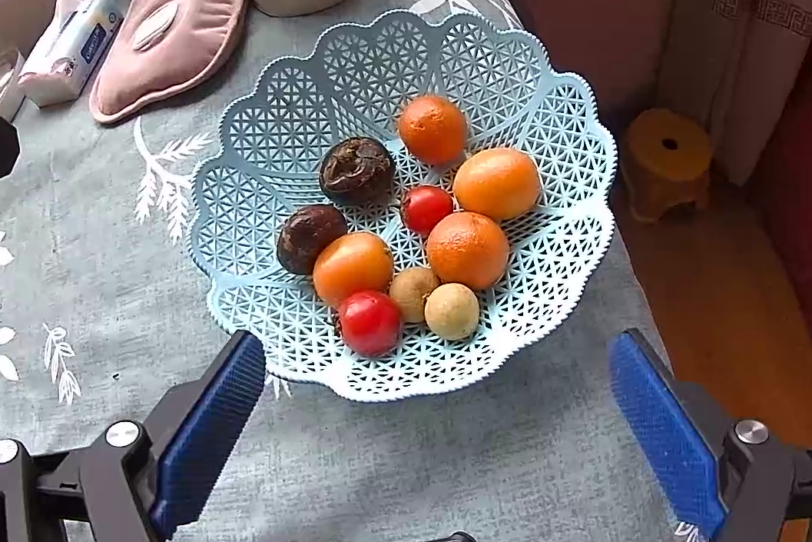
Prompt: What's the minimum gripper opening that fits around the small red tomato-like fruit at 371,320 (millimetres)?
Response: around 28 mm

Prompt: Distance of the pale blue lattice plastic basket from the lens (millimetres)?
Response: around 287 mm

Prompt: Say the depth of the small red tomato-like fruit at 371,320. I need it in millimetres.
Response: around 206 mm

